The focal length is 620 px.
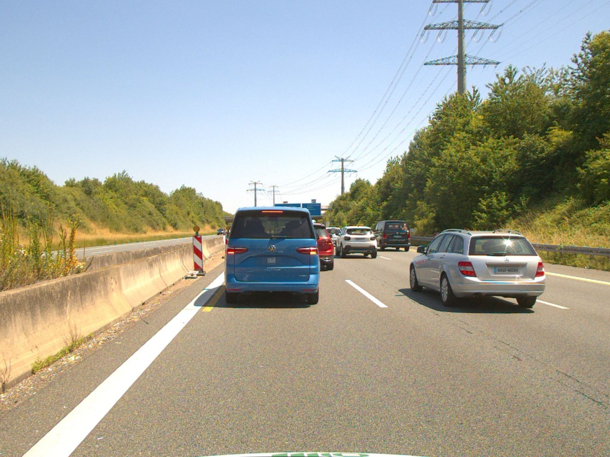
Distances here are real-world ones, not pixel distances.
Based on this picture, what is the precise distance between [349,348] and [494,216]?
1580 inches

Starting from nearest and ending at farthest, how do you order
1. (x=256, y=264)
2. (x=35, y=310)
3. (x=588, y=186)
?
(x=35, y=310) → (x=256, y=264) → (x=588, y=186)

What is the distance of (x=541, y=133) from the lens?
49.7 meters

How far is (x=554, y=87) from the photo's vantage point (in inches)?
2042

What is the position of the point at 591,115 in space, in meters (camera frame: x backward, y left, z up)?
(-40.10, -18.39, 6.90)

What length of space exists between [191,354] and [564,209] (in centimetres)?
3327

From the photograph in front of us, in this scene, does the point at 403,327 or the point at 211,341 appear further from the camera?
the point at 403,327

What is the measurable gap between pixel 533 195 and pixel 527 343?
1555 inches

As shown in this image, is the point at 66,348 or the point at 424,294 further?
the point at 424,294

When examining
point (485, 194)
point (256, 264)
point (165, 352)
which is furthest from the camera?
point (485, 194)

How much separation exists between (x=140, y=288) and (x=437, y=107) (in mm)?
64349

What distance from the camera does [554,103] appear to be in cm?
4812

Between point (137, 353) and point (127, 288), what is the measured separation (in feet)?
12.8

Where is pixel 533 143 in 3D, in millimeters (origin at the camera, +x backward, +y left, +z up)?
(-45690, -16801, 5942)

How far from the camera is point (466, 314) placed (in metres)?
10.8

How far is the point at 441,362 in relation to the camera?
692cm

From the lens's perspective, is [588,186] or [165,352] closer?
[165,352]

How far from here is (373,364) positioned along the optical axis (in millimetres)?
6863

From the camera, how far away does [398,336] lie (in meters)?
8.70

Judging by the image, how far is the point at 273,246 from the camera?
11569 millimetres

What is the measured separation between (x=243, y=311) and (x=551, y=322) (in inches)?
205

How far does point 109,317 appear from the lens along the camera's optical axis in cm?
919

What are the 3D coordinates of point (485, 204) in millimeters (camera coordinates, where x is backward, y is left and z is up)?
(-46893, -13644, 1741)
